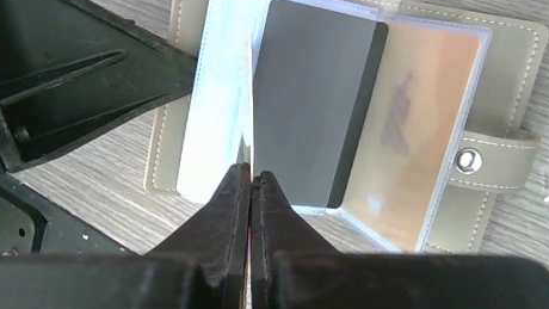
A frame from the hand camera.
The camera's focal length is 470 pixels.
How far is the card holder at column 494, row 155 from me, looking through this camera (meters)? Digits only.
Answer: 0.169
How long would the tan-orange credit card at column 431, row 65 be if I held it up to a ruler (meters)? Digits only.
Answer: 0.091
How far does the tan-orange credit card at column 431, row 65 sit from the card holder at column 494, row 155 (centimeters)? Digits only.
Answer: 4.0
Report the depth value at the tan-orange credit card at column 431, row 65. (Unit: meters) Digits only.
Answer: 0.174
